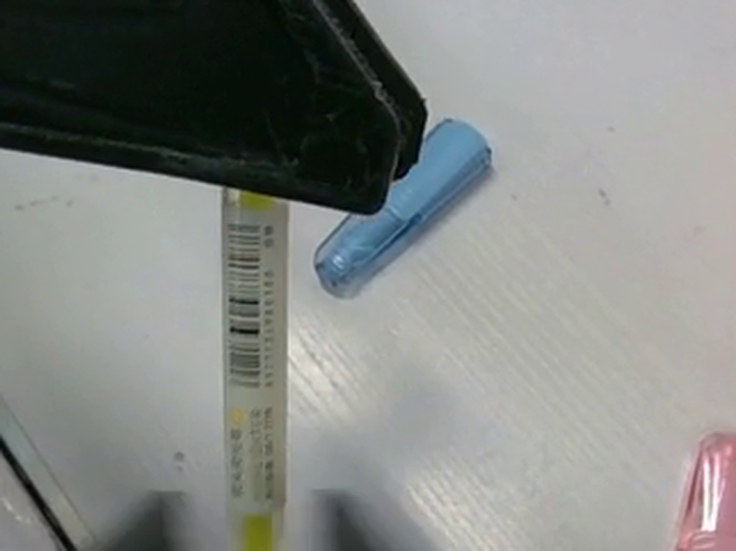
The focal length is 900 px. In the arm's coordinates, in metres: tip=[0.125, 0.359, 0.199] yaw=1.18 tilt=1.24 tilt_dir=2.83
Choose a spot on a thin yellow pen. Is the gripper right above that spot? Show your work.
Thin yellow pen: pixel (257, 433)
Going straight down, the gripper lands at: (247, 515)
Offset right in the image ≈ 0.006 m
Offset up in the image ≈ 0.009 m
Image right, in the arm's axes = (cos(yaw), sin(yaw)) = (cos(1.18), sin(1.18)) = (0.381, 0.925)
Image up, in the arm's axes = (-sin(yaw), cos(yaw)) = (-0.925, 0.381)
Move = offset right * image right + offset up * image up = 0.006 * (0.381, 0.925) + 0.009 * (-0.925, 0.381) = (-0.006, 0.009) m
Goal = tip + move = (0.125, 0.359) + (-0.006, 0.009) = (0.119, 0.368) m
Distance to move = sqrt((-0.006)^2 + 0.009^2) = 0.011 m
Lined up (within 0.02 m)? 0.011 < 0.02, so yes
